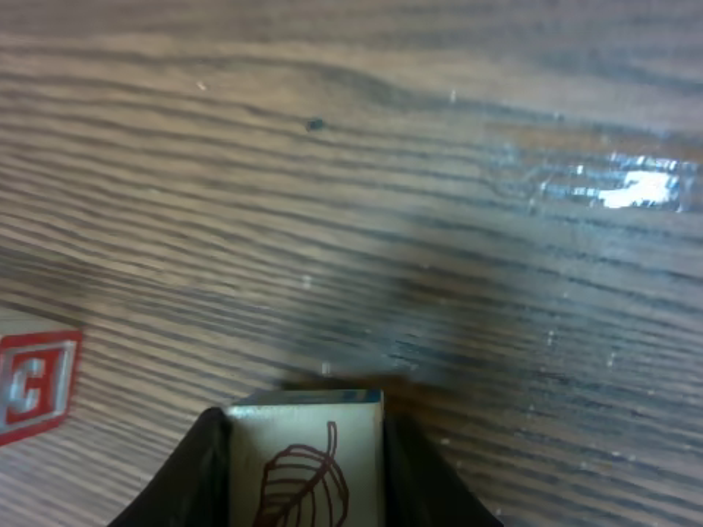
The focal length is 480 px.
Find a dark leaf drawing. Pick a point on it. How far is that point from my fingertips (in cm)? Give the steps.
Where the fingertips would meet: pixel (323, 435), depth ~ 9.5 cm
Dark leaf drawing: pixel (303, 488), depth ~ 8.3 cm
Ahead = object depth - fingertip depth = 8.3 - 9.5 = -1.2 cm
Right of the fingertips ~ -0.3 cm
Down from the fingertips ~ 0.5 cm
Distance = sqrt(ahead**2 + right**2 + down**2) = sqrt((-1.2)**2 + (-0.3)**2 + 0.5**2) = 1.3 cm
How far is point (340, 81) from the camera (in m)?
0.126
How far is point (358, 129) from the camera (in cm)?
12.4
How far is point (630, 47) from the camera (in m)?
0.107
